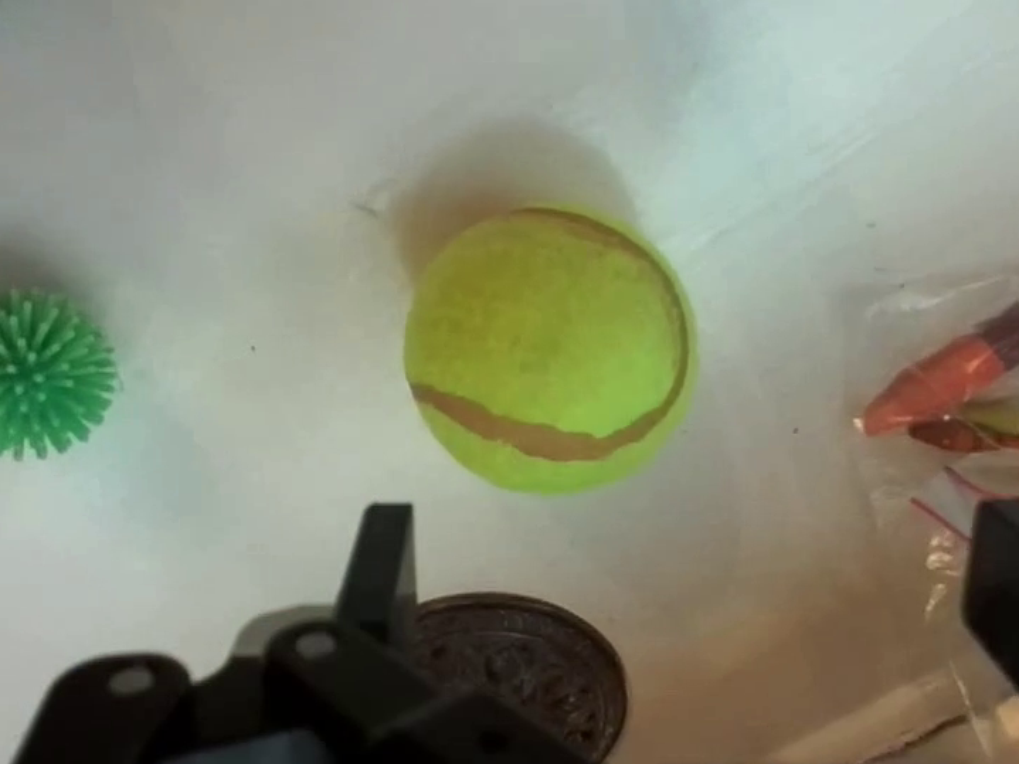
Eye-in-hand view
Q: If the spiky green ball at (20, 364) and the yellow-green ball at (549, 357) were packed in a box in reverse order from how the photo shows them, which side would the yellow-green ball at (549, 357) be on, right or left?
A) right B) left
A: B) left
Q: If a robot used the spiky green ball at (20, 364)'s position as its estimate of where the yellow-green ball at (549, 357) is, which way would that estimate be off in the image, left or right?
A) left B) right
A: A) left
